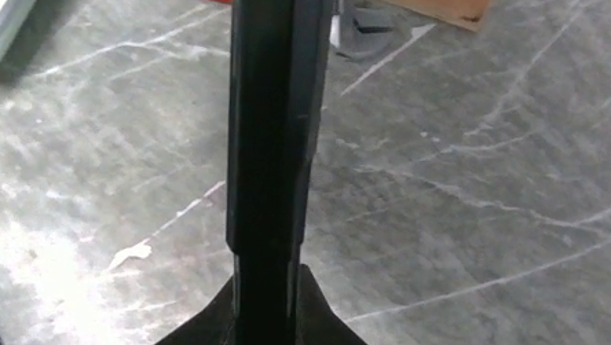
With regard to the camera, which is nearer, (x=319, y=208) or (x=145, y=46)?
(x=319, y=208)

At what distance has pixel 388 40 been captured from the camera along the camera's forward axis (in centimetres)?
49.6

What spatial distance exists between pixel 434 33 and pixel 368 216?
166mm

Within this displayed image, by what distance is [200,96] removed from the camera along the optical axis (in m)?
0.506

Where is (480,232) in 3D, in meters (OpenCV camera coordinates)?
(0.130, 0.045, 0.445)

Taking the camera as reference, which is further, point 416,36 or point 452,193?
point 416,36

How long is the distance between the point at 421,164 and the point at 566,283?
0.136 meters

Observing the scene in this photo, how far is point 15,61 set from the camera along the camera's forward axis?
21.14 inches

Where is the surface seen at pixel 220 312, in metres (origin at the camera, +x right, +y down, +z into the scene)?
(-0.015, 0.025, 0.105)

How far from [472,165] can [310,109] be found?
402 mm

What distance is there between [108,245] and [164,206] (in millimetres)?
54

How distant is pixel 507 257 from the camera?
43.7cm

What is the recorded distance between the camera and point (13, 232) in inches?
19.07

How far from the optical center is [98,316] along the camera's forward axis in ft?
1.489

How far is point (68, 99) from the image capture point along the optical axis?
0.519m

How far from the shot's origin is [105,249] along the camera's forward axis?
1.545 ft
